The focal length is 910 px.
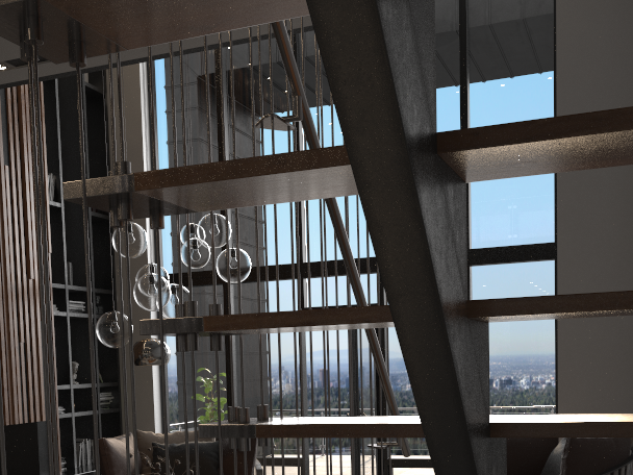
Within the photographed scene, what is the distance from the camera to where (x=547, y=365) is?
891cm

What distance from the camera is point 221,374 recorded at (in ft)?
32.8

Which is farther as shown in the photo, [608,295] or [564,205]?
[564,205]

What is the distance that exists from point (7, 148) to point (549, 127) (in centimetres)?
779

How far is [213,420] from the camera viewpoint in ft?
32.7

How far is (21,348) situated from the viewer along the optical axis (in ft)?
26.9

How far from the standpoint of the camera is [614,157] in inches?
57.2

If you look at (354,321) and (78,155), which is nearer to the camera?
(354,321)

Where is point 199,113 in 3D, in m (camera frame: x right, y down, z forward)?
(-1.29, -1.32, 10.43)

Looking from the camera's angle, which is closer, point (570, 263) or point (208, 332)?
point (208, 332)

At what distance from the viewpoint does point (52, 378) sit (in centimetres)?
132

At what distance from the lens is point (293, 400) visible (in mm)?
9690

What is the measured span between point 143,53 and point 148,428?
6953 millimetres

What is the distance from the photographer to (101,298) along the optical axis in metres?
10.2

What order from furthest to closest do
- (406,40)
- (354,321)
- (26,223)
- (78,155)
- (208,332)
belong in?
(78,155) > (26,223) > (208,332) > (354,321) > (406,40)

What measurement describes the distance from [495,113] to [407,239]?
27.4ft

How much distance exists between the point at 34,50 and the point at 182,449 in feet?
23.0

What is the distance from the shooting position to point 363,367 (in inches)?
390

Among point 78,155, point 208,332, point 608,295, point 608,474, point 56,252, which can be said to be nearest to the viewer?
point 608,295

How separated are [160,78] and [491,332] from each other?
4.61 meters

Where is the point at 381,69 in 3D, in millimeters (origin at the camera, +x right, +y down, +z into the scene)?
(72, -186, 1125)

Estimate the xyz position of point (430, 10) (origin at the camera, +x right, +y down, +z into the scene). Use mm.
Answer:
(152, -298, 1359)

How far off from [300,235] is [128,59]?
6.12 meters
